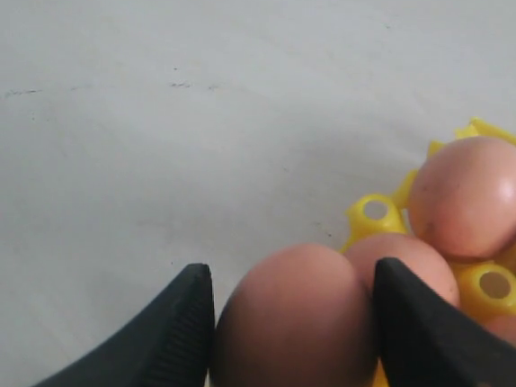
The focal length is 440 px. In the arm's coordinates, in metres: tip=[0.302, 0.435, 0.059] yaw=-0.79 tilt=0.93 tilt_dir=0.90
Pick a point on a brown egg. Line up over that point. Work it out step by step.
Brown egg: pixel (293, 333)
Where the gripper would land: (292, 294)
Error right in the image ≈ 0.003 m
Error up in the image ≈ -0.014 m
Image right, in the arm's axes = (cos(yaw), sin(yaw)) = (cos(-0.79), sin(-0.79)) = (0.704, -0.710)
Image up, in the arm's axes = (-sin(yaw), cos(yaw)) = (0.710, 0.704)
Move = error right × image right + error up × image up = 0.003 × (0.704, -0.710) + (-0.014) × (0.710, 0.704) = (-0.008, -0.012) m
New position = tip + move = (0.302, 0.435) + (-0.008, -0.012) = (0.294, 0.423) m
Length of the move = √((-0.008)² + (-0.012)²) = 0.014 m
Lined up before the move (within 0.02 m)? 0.014 < 0.02, so yes
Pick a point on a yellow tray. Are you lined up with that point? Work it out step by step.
Yellow tray: pixel (374, 214)
Where the gripper would land: (292, 294)
Error right in the image ≈ 0.028 m
Error up in the image ≈ 0.043 m
Image right, in the arm's axes = (cos(yaw), sin(yaw)) = (cos(-0.79), sin(-0.79)) = (0.704, -0.710)
Image up, in the arm's axes = (-sin(yaw), cos(yaw)) = (0.710, 0.704)
Move = error right × image right + error up × image up = 0.028 × (0.704, -0.710) + 0.043 × (0.710, 0.704) = (0.050, 0.010) m
New position = tip + move = (0.302, 0.435) + (0.050, 0.010) = (0.352, 0.445) m
Length of the move = √(0.050² + 0.010²) = 0.051 m
Lined up (within 0.02 m)? 0.051 ≥ 0.02, so no
